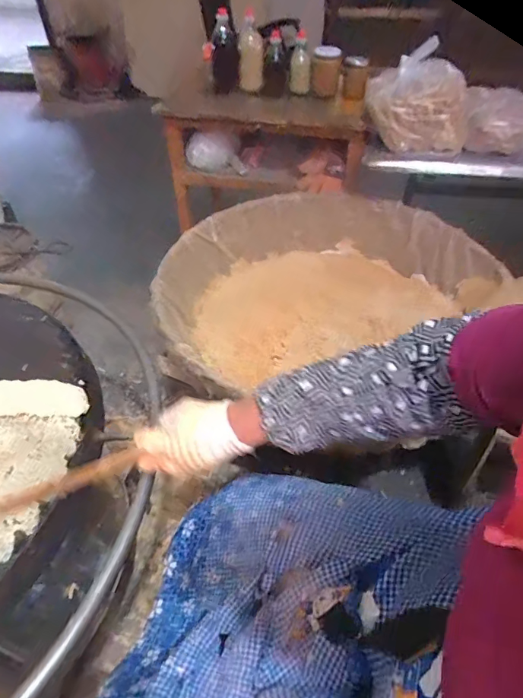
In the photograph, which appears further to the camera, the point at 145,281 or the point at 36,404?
the point at 145,281

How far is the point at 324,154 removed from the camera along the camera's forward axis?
1.126m

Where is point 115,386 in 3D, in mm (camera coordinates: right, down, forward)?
(-427, 110, 1283)

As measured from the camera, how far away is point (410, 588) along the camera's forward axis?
44.3cm

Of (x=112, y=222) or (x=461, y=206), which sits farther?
(x=112, y=222)

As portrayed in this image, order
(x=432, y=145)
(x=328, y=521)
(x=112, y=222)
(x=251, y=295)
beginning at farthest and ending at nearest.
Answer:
(x=112, y=222) → (x=251, y=295) → (x=432, y=145) → (x=328, y=521)

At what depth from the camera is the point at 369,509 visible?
551 mm

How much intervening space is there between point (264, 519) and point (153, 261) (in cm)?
164.9

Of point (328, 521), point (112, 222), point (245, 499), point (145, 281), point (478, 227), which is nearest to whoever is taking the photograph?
point (328, 521)

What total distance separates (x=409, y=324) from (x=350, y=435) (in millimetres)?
651

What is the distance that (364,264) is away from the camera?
3.819 feet

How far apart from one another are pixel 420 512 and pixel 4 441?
51.7 centimetres

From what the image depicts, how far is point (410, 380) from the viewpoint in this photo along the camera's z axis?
16.53 inches

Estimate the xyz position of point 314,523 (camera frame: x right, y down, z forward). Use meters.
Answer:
(0.066, 0.218, 0.550)

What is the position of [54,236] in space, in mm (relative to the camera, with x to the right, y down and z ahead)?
(-949, -517, 2015)

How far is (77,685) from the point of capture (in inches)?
37.42

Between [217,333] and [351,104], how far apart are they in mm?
580

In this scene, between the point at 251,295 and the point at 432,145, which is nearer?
the point at 432,145

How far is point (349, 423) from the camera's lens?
45.9 centimetres

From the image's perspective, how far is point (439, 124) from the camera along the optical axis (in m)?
0.889

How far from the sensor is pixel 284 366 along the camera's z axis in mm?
966

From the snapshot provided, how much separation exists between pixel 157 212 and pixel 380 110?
1.114m

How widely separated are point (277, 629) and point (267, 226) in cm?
97.9
